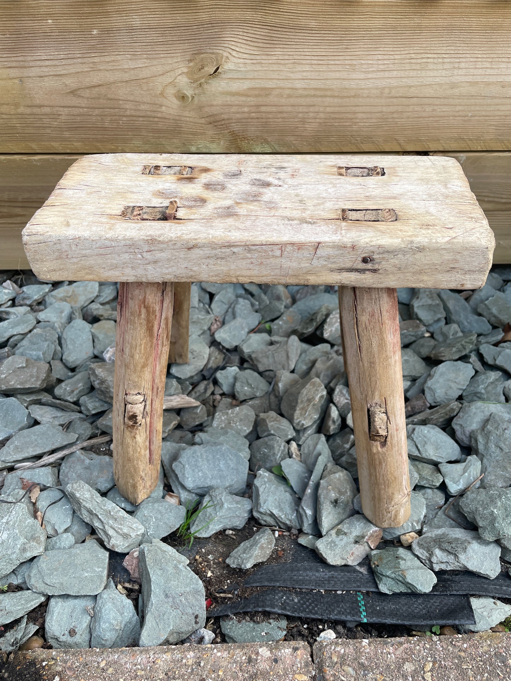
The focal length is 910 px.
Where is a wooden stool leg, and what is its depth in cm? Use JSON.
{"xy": [377, 401], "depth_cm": 72.8}
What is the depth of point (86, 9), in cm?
87.4
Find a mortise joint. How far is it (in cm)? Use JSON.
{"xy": [150, 212], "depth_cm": 67.9}
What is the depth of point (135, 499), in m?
0.79
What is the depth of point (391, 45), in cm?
89.2
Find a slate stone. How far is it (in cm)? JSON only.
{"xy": [168, 596], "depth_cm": 70.8}
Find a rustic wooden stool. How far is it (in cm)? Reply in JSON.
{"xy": [261, 246], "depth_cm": 64.8}
